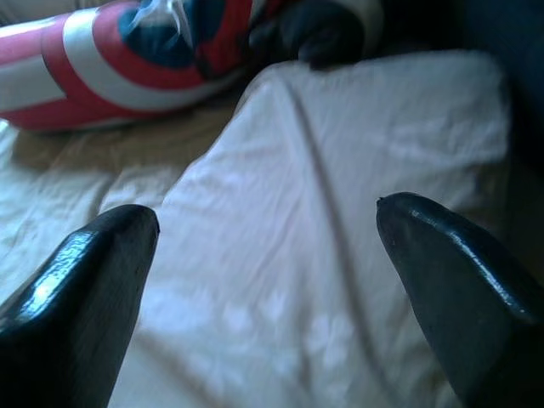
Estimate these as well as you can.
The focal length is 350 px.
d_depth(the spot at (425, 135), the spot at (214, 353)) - 10.3 centimetres.
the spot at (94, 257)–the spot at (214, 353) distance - 18.9 centimetres.
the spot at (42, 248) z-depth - 49.1 centimetres.
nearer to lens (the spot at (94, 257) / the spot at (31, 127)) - The spot at (94, 257).
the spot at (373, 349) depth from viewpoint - 20.6 centimetres.
